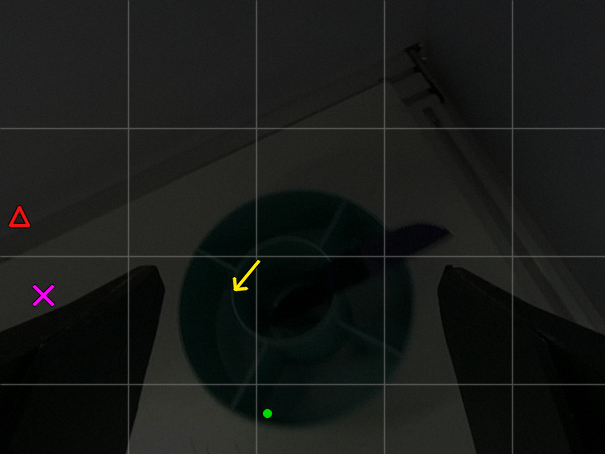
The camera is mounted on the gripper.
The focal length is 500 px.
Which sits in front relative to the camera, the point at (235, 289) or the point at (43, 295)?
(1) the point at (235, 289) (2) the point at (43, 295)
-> (1) the point at (235, 289)
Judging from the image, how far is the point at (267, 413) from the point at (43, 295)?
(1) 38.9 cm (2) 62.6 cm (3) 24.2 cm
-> (3) 24.2 cm
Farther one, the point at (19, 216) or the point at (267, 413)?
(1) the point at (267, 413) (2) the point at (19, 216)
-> (2) the point at (19, 216)
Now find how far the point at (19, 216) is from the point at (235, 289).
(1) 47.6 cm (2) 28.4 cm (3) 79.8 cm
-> (2) 28.4 cm
